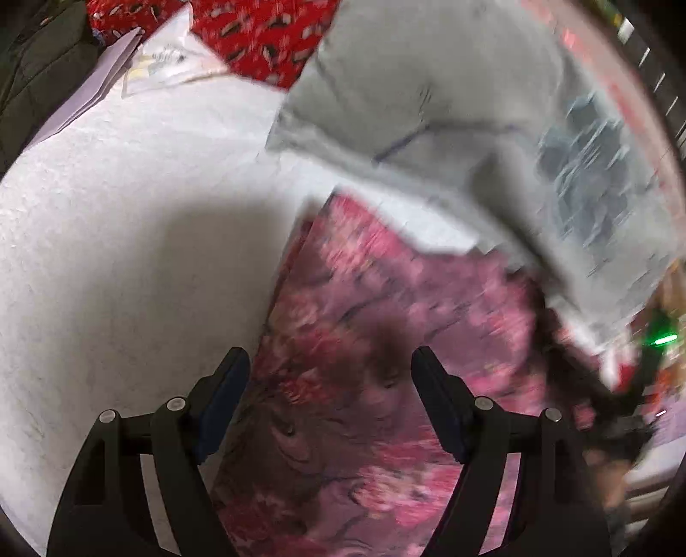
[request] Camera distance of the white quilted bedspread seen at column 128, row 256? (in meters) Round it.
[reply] 0.13 meters
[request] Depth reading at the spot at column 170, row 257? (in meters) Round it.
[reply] 0.14 meters
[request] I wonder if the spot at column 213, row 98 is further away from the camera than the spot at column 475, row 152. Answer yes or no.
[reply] yes
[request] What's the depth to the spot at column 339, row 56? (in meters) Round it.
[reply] 0.16 meters
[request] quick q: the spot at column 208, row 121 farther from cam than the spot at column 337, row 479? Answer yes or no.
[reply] yes
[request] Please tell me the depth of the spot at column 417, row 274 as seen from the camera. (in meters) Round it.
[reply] 0.16 meters
